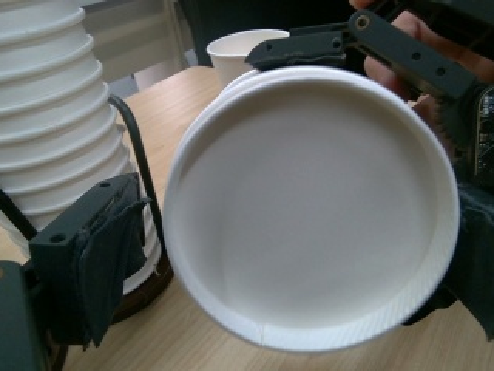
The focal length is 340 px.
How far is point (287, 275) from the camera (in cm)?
8.8
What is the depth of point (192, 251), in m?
0.086
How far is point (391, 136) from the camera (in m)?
0.077
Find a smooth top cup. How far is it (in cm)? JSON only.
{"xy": [312, 207], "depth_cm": 8.4}
